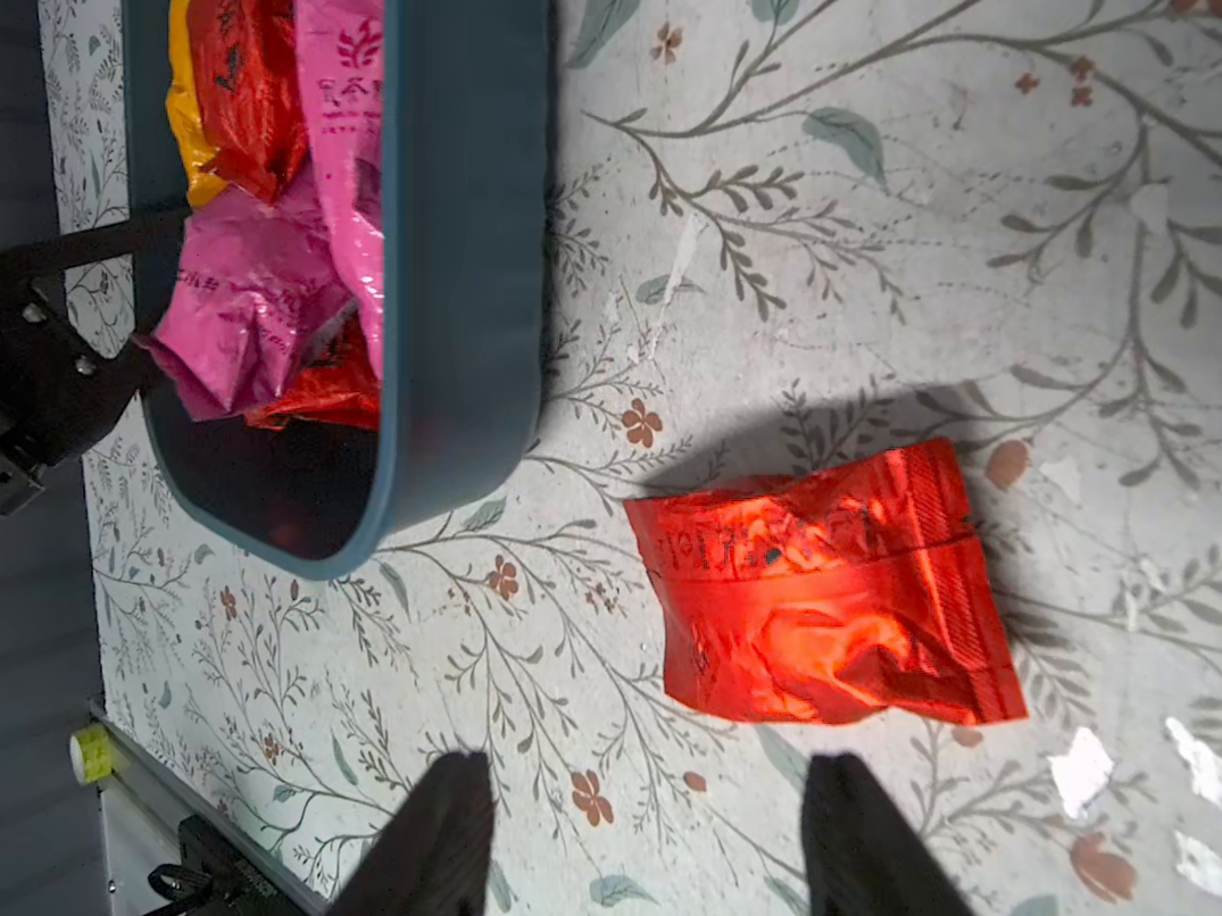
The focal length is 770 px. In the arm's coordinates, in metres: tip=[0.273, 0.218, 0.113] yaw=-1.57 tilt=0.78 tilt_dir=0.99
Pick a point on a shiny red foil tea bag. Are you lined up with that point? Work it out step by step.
Shiny red foil tea bag: at (819, 581)
Where the gripper would land if it went straight down: (918, 594)
Offset right in the image ≈ -0.019 m
Offset up in the image ≈ 0.000 m
Image right, in the arm's axes = (cos(yaw), sin(yaw)) = (cos(-1.57), sin(-1.57)) = (0.001, -1.000)
Image up, in the arm's axes = (-sin(yaw), cos(yaw)) = (1.000, 0.001)
Move = offset right × image right + offset up × image up = -0.019 × (0.001, -1.000) + 0.000 × (1.000, 0.001) = (0.000, 0.019) m
Target = tip + move = (0.273, 0.218) + (0.000, 0.019) = (0.273, 0.237) m
Length of the move = √(0.000² + 0.019²) = 0.019 m
Lined up (within 0.02 m)? 0.019 < 0.02, so yes
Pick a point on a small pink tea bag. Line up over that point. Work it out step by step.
Small pink tea bag: at (258, 310)
Where the gripper would land if it went straight down: (918, 594)
Offset right in the image ≈ -0.188 m
Offset up in the image ≈ 0.053 m
Image right, in the arm's axes = (cos(yaw), sin(yaw)) = (cos(-1.57), sin(-1.57)) = (0.001, -1.000)
Image up, in the arm's axes = (-sin(yaw), cos(yaw)) = (1.000, 0.001)
Move = offset right × image right + offset up × image up = -0.188 × (0.001, -1.000) + 0.053 × (1.000, 0.001) = (0.053, 0.188) m
Target = tip + move = (0.273, 0.218) + (0.053, 0.188) = (0.326, 0.406) m
Length of the move = √(0.053² + 0.188²) = 0.195 m
Lined up already (within 0.02 m)? 0.195 ≥ 0.02, so no
